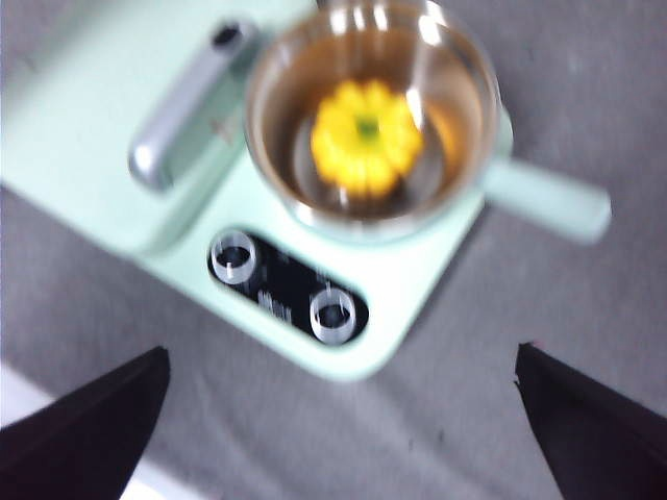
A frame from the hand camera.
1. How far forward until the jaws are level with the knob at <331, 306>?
The knob at <331, 306>: 19.5 cm.
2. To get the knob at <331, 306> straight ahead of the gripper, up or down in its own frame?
Go down.
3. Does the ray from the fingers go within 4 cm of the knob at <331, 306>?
no
